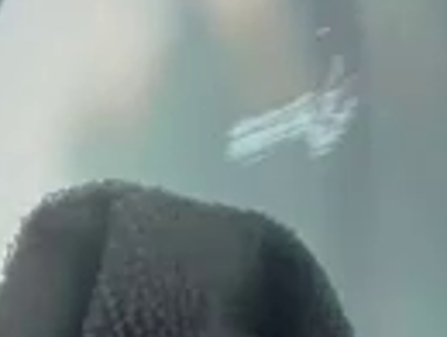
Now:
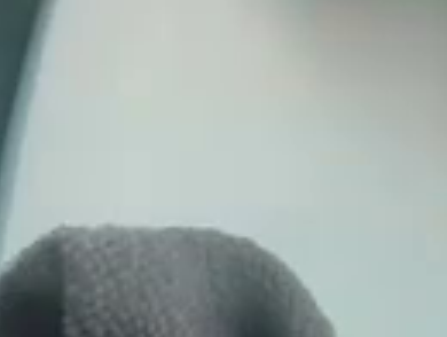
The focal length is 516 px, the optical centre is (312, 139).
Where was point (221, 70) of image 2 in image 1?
hidden
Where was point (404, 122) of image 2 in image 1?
out of view
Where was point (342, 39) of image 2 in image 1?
hidden
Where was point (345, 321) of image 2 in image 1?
out of view
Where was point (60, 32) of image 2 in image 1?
out of view
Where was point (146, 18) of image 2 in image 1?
[0, 220]
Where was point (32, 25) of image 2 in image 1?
out of view
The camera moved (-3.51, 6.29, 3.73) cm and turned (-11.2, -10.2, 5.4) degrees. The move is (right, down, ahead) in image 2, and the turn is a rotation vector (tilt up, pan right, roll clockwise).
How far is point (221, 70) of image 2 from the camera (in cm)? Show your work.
Match in image 1: hidden, so can't triangulate
Depth by eye ≈ 17.9 cm
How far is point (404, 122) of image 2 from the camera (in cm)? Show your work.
Match in image 1: out of view, so can't triangulate
Depth by eye ≈ 11.7 cm
